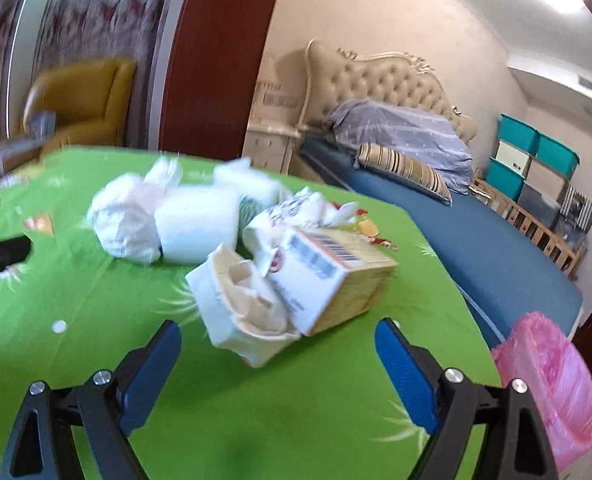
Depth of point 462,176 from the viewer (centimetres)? 181.2 centimetres
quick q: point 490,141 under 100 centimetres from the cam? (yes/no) no
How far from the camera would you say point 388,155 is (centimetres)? 127.7 centimetres
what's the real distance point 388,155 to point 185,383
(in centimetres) 137.9 centimetres
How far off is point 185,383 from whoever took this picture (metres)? 0.133 metres
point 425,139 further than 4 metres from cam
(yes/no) no
